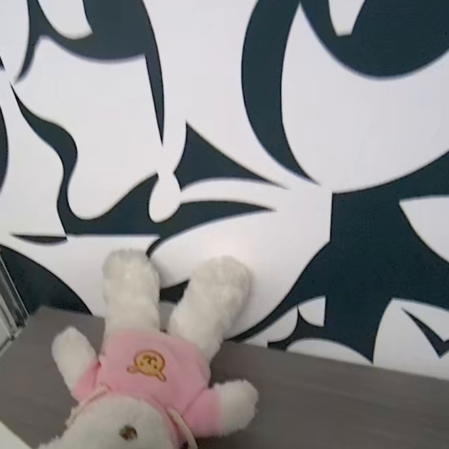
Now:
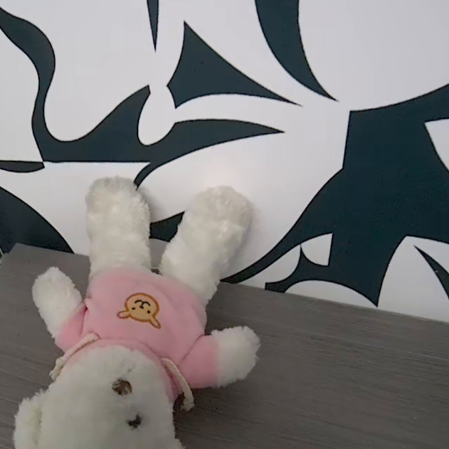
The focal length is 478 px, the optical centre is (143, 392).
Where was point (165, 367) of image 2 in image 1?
[169, 416]
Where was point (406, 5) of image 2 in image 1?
[373, 108]
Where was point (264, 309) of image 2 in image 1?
[266, 366]
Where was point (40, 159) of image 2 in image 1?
[64, 233]
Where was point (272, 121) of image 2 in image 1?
[265, 201]
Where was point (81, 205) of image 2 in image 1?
[98, 273]
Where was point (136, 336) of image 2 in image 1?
[144, 388]
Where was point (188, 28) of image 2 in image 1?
[189, 127]
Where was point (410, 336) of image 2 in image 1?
[403, 391]
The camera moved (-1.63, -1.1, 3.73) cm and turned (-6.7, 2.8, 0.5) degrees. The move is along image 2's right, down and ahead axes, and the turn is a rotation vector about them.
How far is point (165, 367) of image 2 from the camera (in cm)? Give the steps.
In image 1: (169, 416)
Lens distortion: small
With the camera's turn undone = (169, 416) rotated by (6.7, -2.8, -0.5) degrees = (146, 360)
Disparity in x = 146 - 165 = -19 px
Pixels from centre = 146 - 143 = 3 px
Depth = (focal length · move right - pixels from centre · move ahead) / disparity = (478 · (-1.63) - 3 · 3.73) / (-19) = (-779.14 - 11.19) / (-19) = -790.33 / (-19) = 41.6 cm
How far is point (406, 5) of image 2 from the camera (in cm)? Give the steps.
In image 1: (373, 108)
Lens distortion: small, but non-square pixels can throw off triangulation
Depth by eye ≈ 32.4 cm
